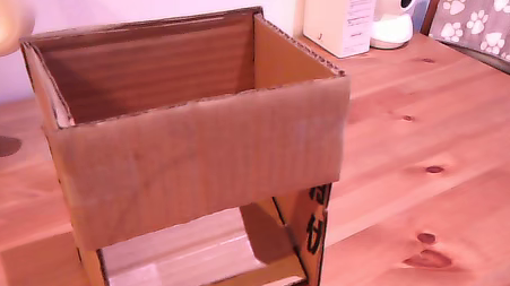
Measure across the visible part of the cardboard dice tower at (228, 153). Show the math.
True size ≈ 15.2 cm
Edges: (66, 199), (344, 122)
Size in the image = √((344 − 66)² + (199 − 122)²) = 288 px
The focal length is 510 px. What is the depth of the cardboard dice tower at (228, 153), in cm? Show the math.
Distance = focal length × true size / size in the image = 510 × 15.2 / 288 = 26.9 cm
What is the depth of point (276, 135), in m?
0.274
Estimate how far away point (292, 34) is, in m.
0.756
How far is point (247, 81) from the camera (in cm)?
36.7
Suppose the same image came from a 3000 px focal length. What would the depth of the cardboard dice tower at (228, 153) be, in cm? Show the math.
Distance = focal length × true size / size in the image = 3000 × 15.2 / 288 = 158.3 cm
